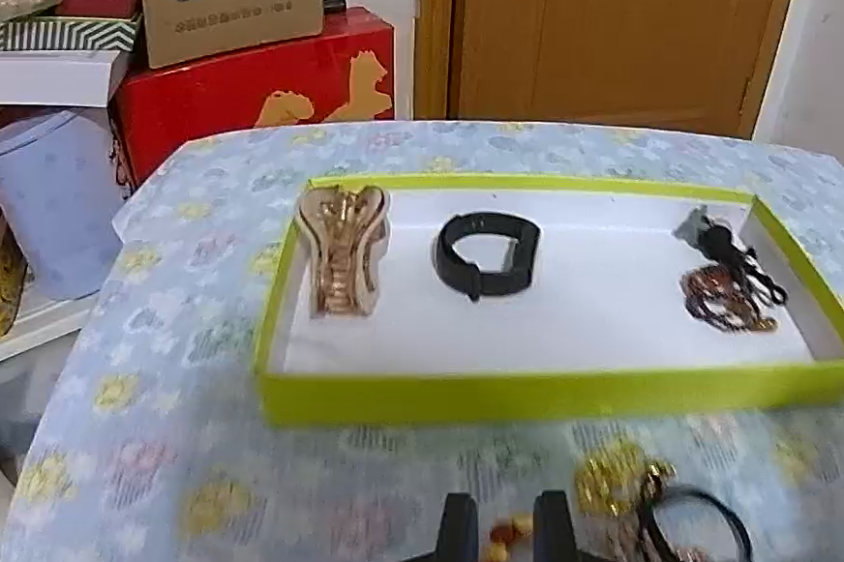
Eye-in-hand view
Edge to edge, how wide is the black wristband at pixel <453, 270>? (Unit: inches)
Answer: About 2.0 in, judging by the image.
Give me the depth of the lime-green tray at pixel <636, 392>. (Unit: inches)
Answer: Somewhere near 9.4 in.
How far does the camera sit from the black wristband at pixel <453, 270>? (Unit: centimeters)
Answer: Close to 29.4 cm.
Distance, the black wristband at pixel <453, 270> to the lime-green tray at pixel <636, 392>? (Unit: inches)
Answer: I get 4.4 in.
